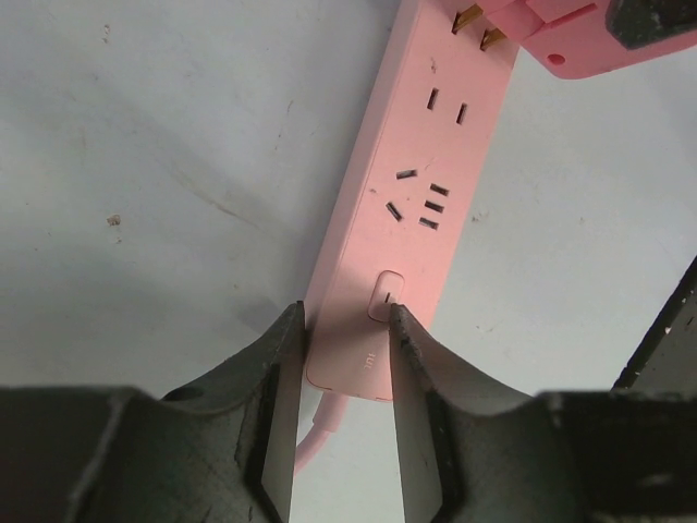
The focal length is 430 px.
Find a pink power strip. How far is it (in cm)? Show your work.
Location: (429, 122)
Opposite edges: (344, 178), (465, 217)
Apparent size = √((465 - 344)² + (217 - 178)²) = 127 px
Physical size ≈ 4.8 cm
Depth = focal length × physical size / apparent size = 430 × 4.8 / 127 = 16.3 cm
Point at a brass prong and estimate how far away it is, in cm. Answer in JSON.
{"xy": [463, 22], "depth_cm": 14.8}
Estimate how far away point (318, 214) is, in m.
0.167
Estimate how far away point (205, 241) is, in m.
0.153
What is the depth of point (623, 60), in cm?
12.4
